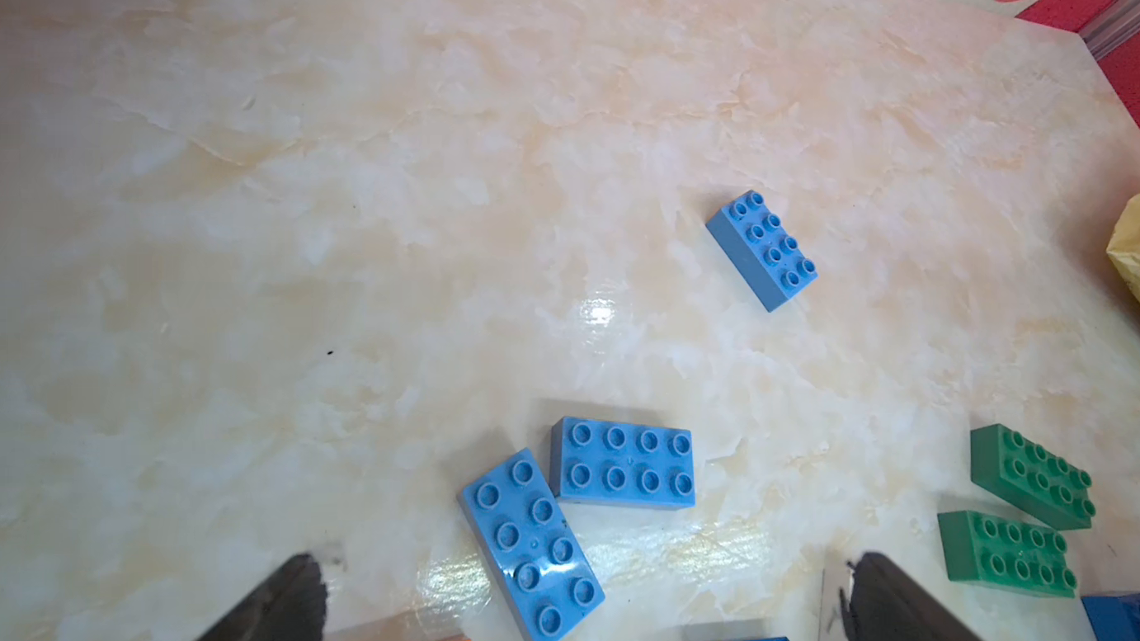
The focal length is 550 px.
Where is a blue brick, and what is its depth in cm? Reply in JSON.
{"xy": [548, 582], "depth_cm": 21.7}
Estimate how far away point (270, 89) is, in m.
0.29
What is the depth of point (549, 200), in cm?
31.7
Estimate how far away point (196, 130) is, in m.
0.27
